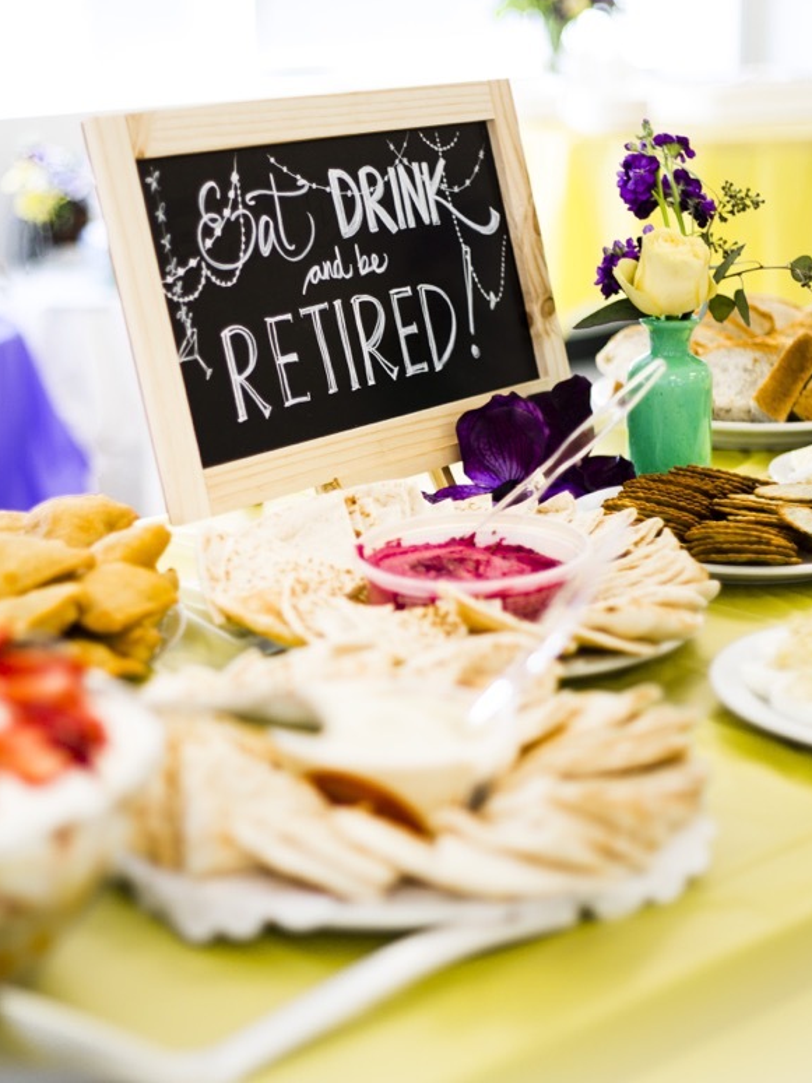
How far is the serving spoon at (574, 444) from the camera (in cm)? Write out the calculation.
Edges: (479, 540), (664, 365)
True size across the view ≈ 21.8 cm
Apparent size = √((664 - 479)² + (540 - 365)²) = 255 px
Focal length ≈ 1540 px
Depth = focal length · true size / apparent size = 1540 · 21.8 / 255 = 131.7 cm
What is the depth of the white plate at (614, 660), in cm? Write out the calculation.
Edges: (560, 662), (682, 646)
True size across the view ≈ 8.6 cm
Apparent size = √((682 - 560)² + (662 - 646)²) = 123 px
Depth = focal length · true size / apparent size = 1540 · 8.6 / 123 = 107.7 cm
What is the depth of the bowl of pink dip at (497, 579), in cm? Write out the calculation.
Edges: (356, 546), (575, 569)
True size across the view ≈ 16.8 cm
Apparent size = √((575 - 356)² + (569 - 546)²) = 220 px
Depth = focal length · true size / apparent size = 1540 · 16.8 / 220 = 117.6 cm
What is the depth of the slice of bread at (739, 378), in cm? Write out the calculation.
Edges: (717, 327), (717, 420)
True size across the view ≈ 10.6 cm
Apparent size = 420 - 327 = 93 px
Depth = focal length · true size / apparent size = 1540 · 10.6 / 93 = 175.5 cm
